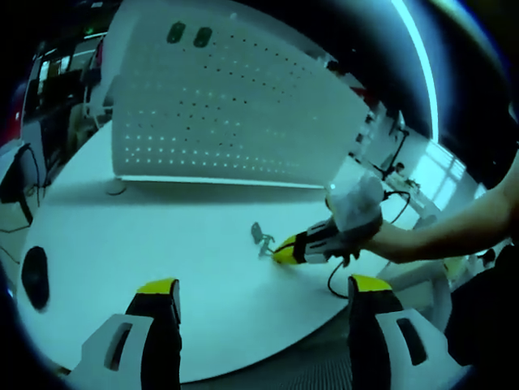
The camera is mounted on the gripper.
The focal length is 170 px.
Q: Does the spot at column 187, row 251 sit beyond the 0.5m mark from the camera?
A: no
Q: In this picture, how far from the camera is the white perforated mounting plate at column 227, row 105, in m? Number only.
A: 0.311
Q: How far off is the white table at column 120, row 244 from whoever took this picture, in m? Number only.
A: 0.192
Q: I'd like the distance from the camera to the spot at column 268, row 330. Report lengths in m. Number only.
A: 0.180
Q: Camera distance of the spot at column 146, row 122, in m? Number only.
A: 0.254
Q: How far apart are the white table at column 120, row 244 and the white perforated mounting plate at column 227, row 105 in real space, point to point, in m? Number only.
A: 0.318
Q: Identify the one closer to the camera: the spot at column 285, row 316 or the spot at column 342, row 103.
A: spot at column 285, row 316
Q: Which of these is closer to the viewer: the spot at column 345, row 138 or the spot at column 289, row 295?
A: spot at column 289, row 295
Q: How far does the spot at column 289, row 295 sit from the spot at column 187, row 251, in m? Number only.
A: 0.172
